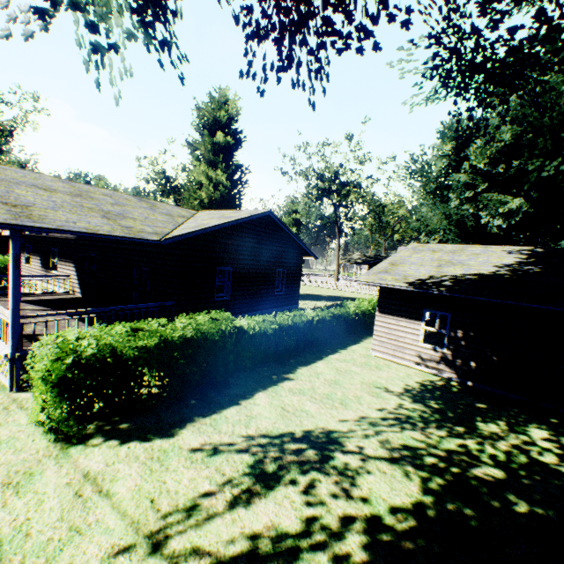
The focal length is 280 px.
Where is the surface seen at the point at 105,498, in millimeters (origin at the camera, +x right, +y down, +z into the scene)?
(-2959, 3623, 4723)

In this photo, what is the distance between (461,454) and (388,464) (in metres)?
2.06

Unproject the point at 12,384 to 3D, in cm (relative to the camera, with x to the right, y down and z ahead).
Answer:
(-728, 278, 762)

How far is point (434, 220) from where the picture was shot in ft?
162

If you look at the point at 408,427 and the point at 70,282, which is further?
the point at 70,282

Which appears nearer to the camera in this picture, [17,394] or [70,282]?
[17,394]

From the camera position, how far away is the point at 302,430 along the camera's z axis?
7.11 meters

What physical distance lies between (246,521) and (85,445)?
12.5 ft

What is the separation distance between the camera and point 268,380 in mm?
9828

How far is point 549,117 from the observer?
15539 millimetres

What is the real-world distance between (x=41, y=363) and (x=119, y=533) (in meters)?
3.50

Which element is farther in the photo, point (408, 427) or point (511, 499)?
point (408, 427)

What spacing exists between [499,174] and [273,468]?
24881 millimetres

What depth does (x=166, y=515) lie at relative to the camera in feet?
14.8

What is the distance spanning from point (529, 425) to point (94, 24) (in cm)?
1359

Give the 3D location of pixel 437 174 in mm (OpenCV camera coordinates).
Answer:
(13677, -9493, 24797)

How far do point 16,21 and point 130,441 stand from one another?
8026mm

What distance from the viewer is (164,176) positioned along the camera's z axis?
50781mm

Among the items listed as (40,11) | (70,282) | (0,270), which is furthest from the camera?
(0,270)

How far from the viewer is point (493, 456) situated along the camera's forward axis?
22.1 ft

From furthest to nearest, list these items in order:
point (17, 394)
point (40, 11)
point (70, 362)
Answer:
point (17, 394) → point (70, 362) → point (40, 11)

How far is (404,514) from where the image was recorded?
494cm

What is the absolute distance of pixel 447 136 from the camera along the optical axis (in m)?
22.1
